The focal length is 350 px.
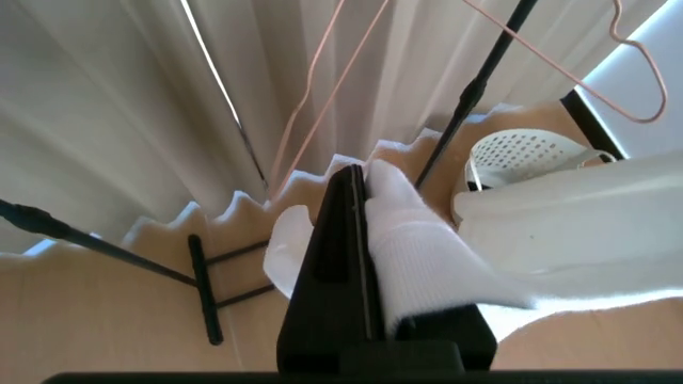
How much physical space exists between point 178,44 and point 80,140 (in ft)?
1.225

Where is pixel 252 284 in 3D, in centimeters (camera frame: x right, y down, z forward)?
(-31.3, 33.6, 127.2)

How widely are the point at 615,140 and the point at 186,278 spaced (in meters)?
1.747

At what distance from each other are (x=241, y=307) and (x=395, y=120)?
87.7 centimetres

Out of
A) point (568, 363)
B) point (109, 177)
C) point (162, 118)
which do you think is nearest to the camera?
point (162, 118)

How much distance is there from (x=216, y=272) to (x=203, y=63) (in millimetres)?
842

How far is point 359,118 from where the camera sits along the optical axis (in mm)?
1141

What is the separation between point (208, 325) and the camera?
119.2 centimetres

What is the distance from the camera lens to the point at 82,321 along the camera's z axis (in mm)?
1219

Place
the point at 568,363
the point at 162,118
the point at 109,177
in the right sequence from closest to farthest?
1. the point at 162,118
2. the point at 109,177
3. the point at 568,363

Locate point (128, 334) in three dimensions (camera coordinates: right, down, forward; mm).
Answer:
(-727, 495, 1203)

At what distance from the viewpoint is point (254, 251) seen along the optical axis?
1321 millimetres

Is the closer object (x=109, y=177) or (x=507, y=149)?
(x=109, y=177)

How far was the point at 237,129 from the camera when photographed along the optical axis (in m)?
0.882

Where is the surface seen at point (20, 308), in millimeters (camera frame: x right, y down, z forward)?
(-1128, 417, 1236)

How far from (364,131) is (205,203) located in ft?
1.973

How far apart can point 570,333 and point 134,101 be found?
1532 millimetres

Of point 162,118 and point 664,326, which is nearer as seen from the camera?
point 162,118

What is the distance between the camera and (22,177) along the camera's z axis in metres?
0.866

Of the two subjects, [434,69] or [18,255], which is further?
[18,255]

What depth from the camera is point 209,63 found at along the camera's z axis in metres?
0.689

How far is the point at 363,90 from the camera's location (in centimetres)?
100.6

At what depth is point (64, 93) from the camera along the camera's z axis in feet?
2.236
